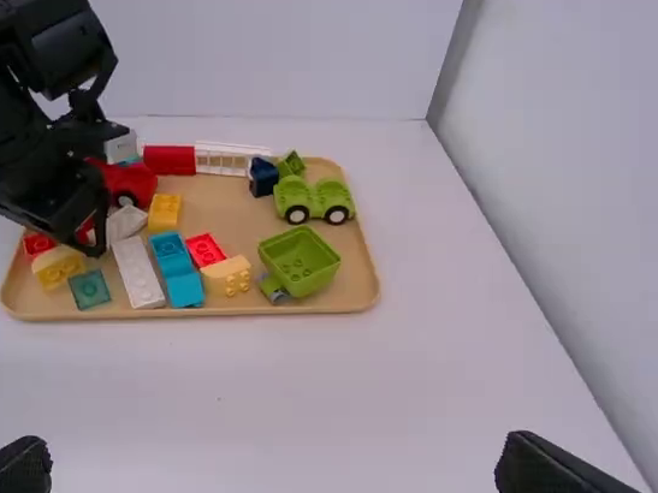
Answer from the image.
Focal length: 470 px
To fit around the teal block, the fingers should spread 3.3 cm.
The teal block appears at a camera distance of 46.3 cm.
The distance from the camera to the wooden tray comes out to 54.2 cm.
